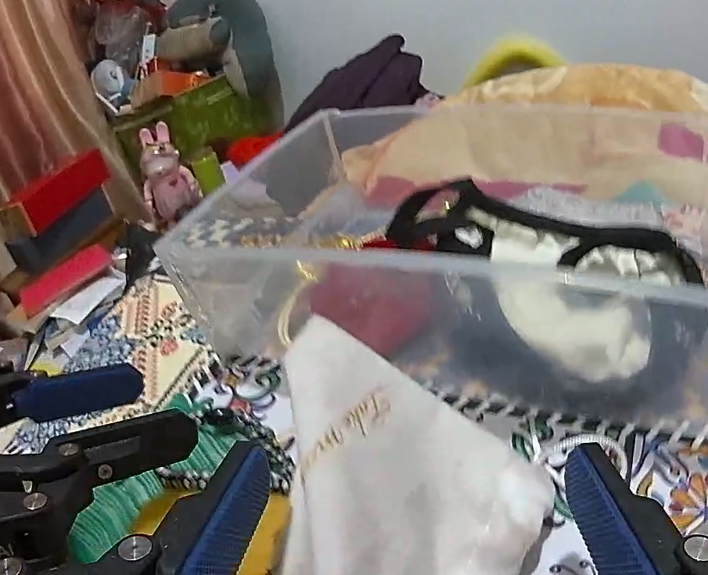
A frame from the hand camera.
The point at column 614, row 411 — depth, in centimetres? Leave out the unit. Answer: 16.0
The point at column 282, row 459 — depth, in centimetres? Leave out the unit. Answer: 19.7
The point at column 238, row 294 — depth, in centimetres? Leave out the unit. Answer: 21.2
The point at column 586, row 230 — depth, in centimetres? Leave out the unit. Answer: 22.1
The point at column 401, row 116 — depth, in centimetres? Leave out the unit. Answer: 29.2
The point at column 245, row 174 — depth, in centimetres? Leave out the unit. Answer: 25.9
